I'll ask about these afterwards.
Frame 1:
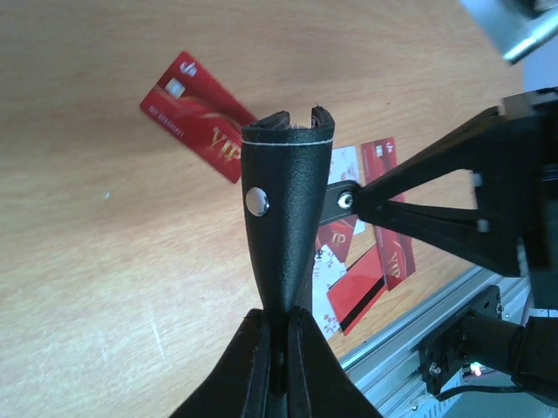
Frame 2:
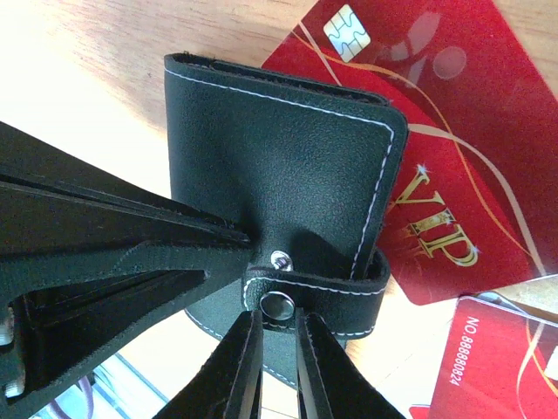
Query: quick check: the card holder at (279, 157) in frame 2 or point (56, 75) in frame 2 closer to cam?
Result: The card holder at (279, 157) in frame 2, I think.
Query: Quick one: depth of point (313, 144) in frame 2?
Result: Close to 8.1cm.
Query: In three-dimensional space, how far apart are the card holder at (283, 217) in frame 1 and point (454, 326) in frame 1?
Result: Somewhere around 44.8cm.
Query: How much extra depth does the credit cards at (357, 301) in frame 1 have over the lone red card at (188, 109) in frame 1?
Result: Approximately 10.6cm.
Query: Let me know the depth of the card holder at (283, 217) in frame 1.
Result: Roughly 7.4cm.
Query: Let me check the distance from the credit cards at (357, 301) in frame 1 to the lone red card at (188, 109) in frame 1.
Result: Close to 23.9cm.
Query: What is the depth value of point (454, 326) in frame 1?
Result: 43.1cm or so.
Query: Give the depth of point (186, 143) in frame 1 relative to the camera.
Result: Close to 23.5cm.
